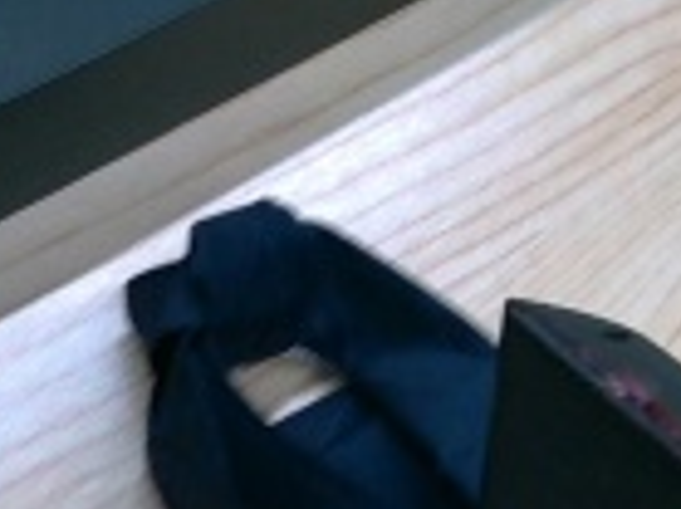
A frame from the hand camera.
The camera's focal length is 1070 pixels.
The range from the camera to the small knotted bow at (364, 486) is 13cm.
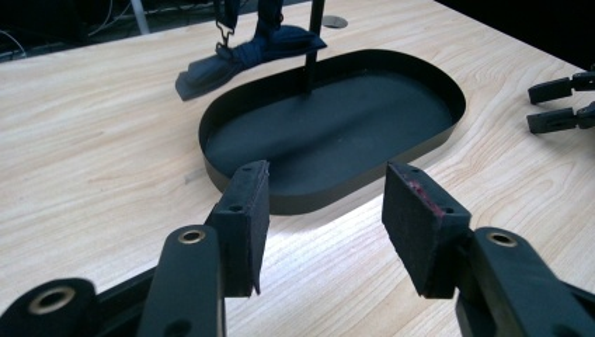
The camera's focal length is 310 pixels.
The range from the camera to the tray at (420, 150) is 30cm.
